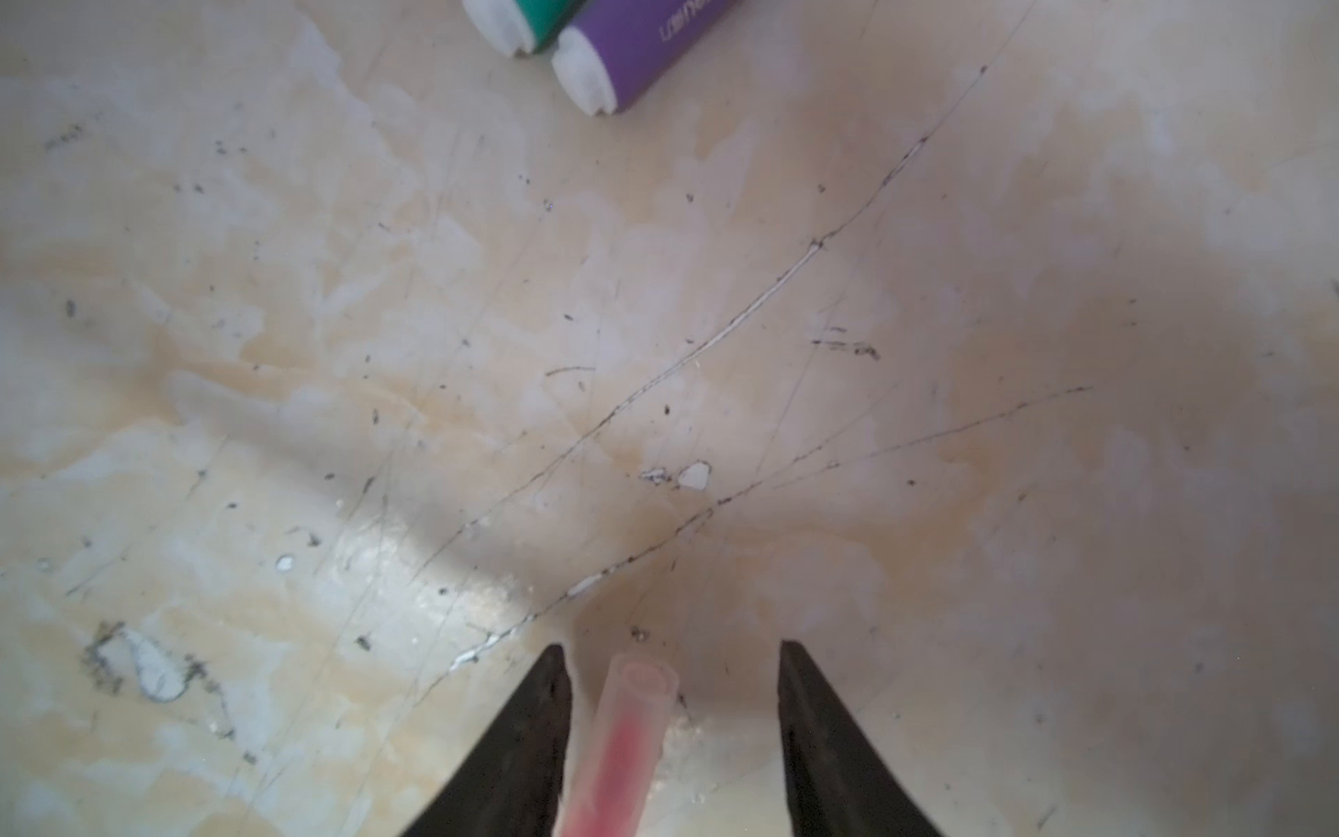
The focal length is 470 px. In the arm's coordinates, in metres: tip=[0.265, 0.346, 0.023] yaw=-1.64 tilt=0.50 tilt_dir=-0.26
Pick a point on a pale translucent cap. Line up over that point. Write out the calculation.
Pale translucent cap: at (583, 77)
Where the gripper would land: (671, 651)
Error right in the picture ≈ -0.020 m
Error up in the picture ≈ 0.112 m
Picture right, in the arm's axes = (cos(yaw), sin(yaw)) = (cos(-1.64), sin(-1.64)) = (-0.069, -0.998)
Picture up, in the arm's axes = (-sin(yaw), cos(yaw)) = (0.998, -0.069)
Move = error right × picture right + error up × picture up = -0.020 × (-0.069, -0.998) + 0.112 × (0.998, -0.069) = (0.113, 0.012) m
Goal = tip + move = (0.265, 0.346) + (0.113, 0.012) = (0.378, 0.358) m
Distance to move = √(0.113² + 0.012²) = 0.114 m
Lined up already (within 0.02 m)? 0.114 ≥ 0.02, so no
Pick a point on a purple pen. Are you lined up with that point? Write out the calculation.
Purple pen: at (625, 39)
Where the gripper would land: (671, 651)
Error right in the picture ≈ -0.011 m
Error up in the picture ≈ 0.119 m
Picture right, in the arm's axes = (cos(yaw), sin(yaw)) = (cos(-1.64), sin(-1.64)) = (-0.069, -0.998)
Picture up, in the arm's axes = (-sin(yaw), cos(yaw)) = (0.998, -0.069)
Move = error right × picture right + error up × picture up = -0.011 × (-0.069, -0.998) + 0.119 × (0.998, -0.069) = (0.120, 0.003) m
Goal = tip + move = (0.265, 0.346) + (0.120, 0.003) = (0.385, 0.349) m
Distance to move = √(0.120² + 0.003²) = 0.120 m
Lined up (within 0.02 m)? 0.120 ≥ 0.02, so no
